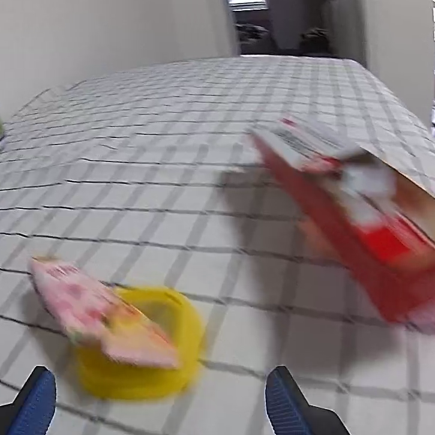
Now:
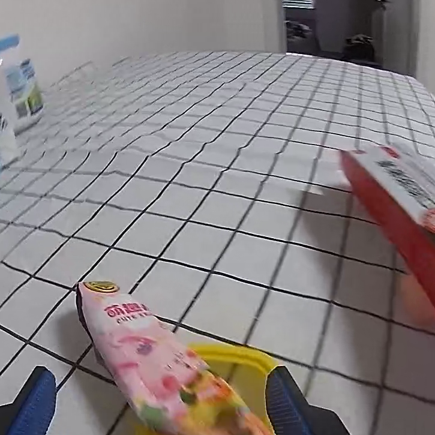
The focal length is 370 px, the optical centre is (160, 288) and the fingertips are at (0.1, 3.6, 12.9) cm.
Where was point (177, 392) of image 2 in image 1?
[98, 318]
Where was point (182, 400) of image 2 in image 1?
[103, 324]
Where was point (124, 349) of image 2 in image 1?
[61, 295]
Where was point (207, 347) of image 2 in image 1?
[132, 293]
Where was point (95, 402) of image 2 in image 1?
[48, 349]
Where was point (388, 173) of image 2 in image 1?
[278, 137]
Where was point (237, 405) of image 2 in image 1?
[143, 320]
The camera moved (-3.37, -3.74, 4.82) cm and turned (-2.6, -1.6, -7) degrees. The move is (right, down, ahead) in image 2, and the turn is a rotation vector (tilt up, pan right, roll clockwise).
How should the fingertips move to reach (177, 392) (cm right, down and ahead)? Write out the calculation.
Match in image 1: (98, 318)
Lens distortion: small
Corrected for the turn = (98, 318) rotated by (2.6, 1.6, 7) degrees = (107, 294)
Parallax in y = 294 - 392 = -98 px
Pixels from centre = 294 - 288 = 6 px
Depth = (focal length × move down - pixels from centre × move ahead) / parallax = (370 × (-3.74) - 6 × 4.82) / (-98) = (-1383.8 - 28.92) / (-98) = -1412.72 / (-98) = 14.4 cm
Right of the camera ≈ 0.7 cm
Down from the camera ≈ 4.2 cm
Offset = (right, down, depth) - fingertips = (0.7, 4.2, 14.4) - (0.1, 3.6, 12.9) = (0.6, 0.6, 1.5) cm
Would closing now pinch that exact spot? maybe
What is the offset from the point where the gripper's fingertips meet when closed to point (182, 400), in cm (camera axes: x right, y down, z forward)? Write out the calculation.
Match in image 1: (103, 324)
Lens distortion: small
Corrected for the turn = (103, 324) rotated by (2.6, 1.6, 7) degrees = (111, 301)
Parallax in y = 301 - 400 = -99 px
Pixels from centre = 301 - 288 = 13 px
Depth = (focal length × move down - pixels from centre × move ahead) / parallax = (370 × (-3.74) - 13 × 4.82) / (-99) = (-1383.8 - 62.66) / (-99) = -1446.46 / (-99) = 14.6 cm
Right of the camera ≈ 0.9 cm
Down from the camera ≈ 4.6 cm
Offset = (right, down, depth) - fingertips = (0.9, 4.6, 14.6) - (0.1, 3.6, 12.9) = (0.8, 1.0, 1.7) cm
Would closing now pinch that exact spot? maybe
